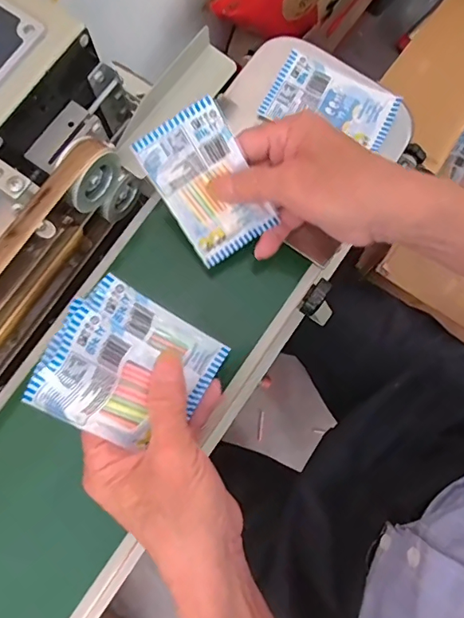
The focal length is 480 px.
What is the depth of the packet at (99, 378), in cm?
29.4
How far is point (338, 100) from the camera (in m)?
0.401
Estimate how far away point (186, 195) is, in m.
0.346
